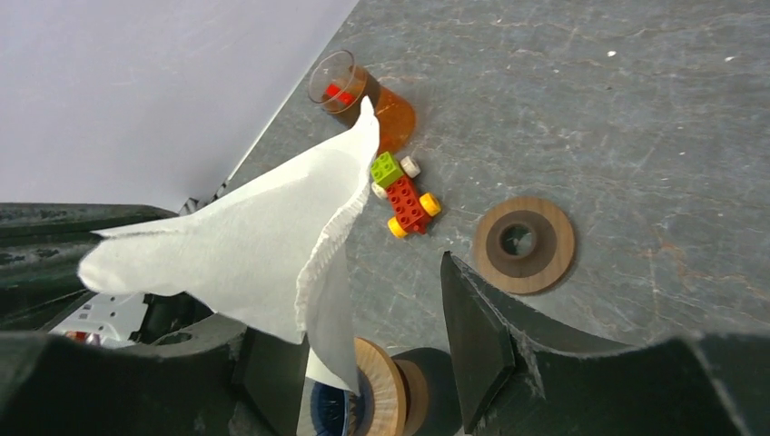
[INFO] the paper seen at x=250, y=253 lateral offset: Left by 3 cm.
